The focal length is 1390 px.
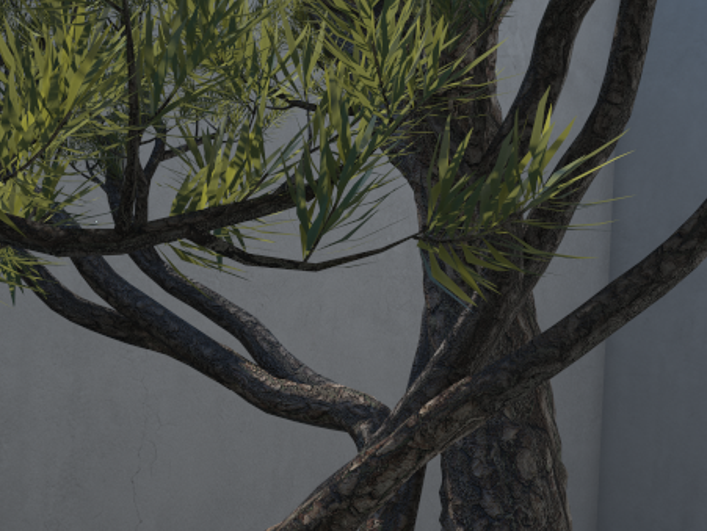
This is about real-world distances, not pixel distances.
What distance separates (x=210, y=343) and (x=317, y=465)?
3.20m

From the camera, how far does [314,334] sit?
4.79 meters

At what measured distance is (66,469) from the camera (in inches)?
168

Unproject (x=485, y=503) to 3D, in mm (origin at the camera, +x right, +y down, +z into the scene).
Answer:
(135, 244, 1407)

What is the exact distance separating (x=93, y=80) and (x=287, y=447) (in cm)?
445

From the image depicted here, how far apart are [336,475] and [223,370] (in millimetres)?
666

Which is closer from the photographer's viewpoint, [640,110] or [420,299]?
[420,299]

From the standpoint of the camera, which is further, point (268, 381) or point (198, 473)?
point (198, 473)

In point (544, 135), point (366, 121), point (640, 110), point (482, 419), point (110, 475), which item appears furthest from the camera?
point (640, 110)

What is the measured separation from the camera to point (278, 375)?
1.64 meters

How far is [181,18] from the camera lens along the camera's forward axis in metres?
0.35

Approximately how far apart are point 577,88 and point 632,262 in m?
0.73

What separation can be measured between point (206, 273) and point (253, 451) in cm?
63

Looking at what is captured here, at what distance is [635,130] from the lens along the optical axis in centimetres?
554

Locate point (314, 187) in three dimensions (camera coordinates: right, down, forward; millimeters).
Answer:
(-10, -20, 352)

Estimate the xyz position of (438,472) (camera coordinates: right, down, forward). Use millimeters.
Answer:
(315, 769, 5121)

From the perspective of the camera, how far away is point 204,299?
176 cm

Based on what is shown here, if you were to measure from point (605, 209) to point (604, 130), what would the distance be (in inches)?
188

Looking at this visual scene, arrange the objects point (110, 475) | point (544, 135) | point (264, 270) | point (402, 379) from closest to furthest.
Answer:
1. point (544, 135)
2. point (110, 475)
3. point (264, 270)
4. point (402, 379)

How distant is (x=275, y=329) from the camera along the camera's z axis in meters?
4.70

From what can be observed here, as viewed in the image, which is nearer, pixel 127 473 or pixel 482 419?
pixel 482 419

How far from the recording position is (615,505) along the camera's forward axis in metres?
5.53

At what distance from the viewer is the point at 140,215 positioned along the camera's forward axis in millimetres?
1798
